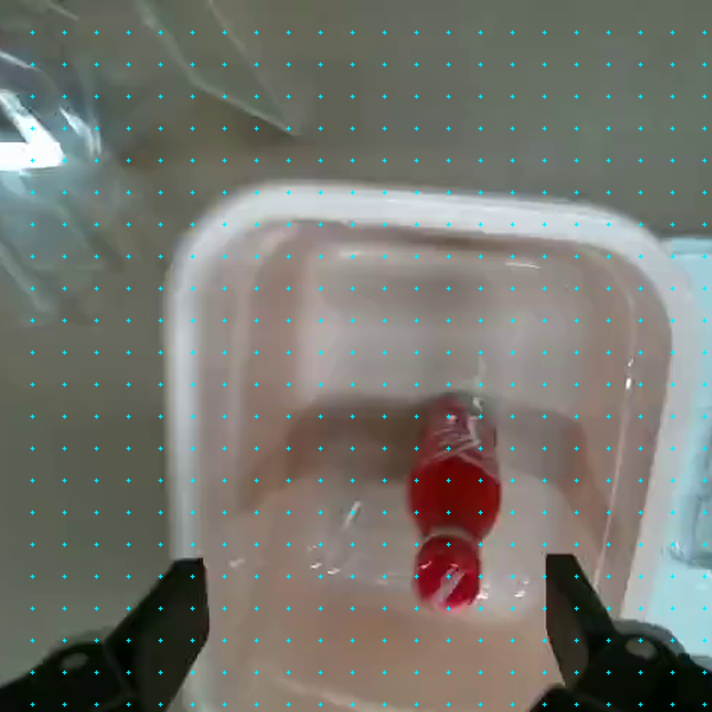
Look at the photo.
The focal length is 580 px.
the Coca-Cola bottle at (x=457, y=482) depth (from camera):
29.1 cm
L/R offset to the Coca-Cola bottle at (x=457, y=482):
right: 3.1 cm
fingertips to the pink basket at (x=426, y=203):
right: 1.4 cm, up: 10.9 cm, forward: 9.8 cm
